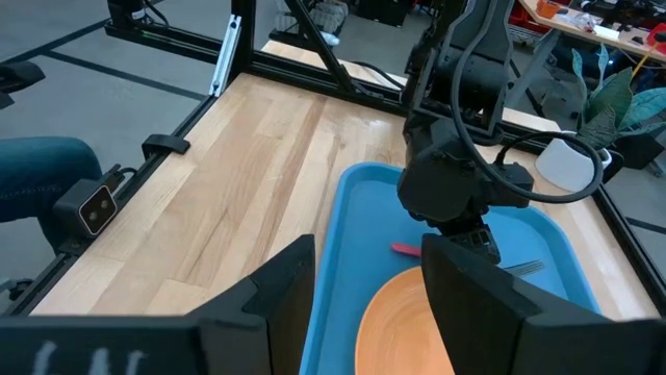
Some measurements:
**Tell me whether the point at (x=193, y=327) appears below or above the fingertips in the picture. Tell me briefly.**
In the picture, the point at (x=193, y=327) is below the fingertips.

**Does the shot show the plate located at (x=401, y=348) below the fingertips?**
Yes.

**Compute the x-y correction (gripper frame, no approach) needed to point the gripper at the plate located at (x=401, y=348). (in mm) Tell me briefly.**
Shift 55 millimetres right and 212 millimetres down.

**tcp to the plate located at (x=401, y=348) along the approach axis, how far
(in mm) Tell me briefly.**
164 millimetres along the approach axis.

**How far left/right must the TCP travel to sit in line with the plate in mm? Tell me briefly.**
Best guess: 55 millimetres right.

